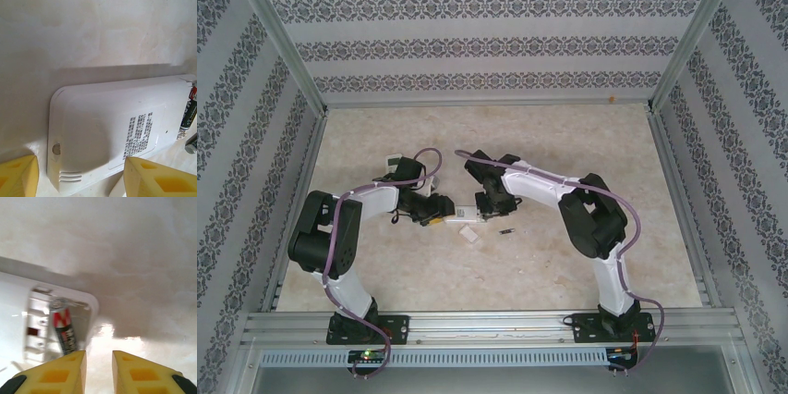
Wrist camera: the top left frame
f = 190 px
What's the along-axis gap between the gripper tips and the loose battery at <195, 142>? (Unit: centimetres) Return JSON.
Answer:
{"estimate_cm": 9.0}
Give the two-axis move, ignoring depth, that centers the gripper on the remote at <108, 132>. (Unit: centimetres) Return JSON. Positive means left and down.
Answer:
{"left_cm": -1.2, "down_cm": -1.7}
